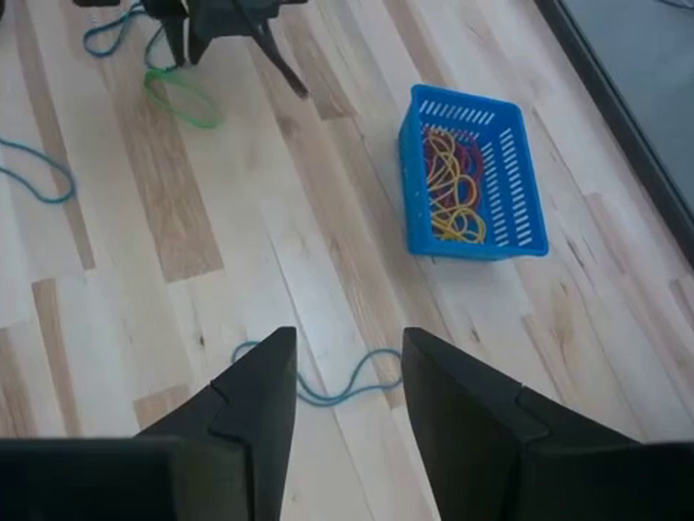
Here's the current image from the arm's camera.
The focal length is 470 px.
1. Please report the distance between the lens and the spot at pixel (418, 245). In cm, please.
40.1
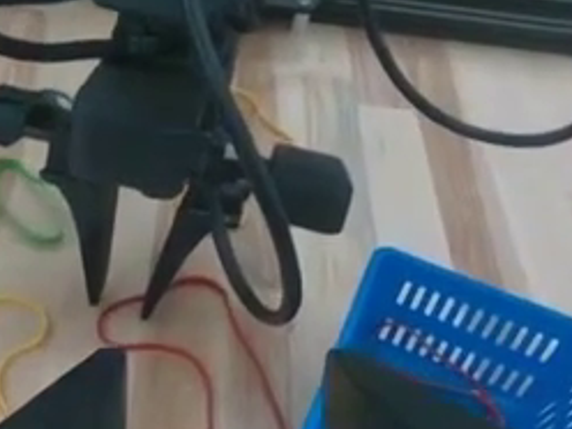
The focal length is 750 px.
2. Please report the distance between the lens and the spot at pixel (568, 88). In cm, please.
62.8
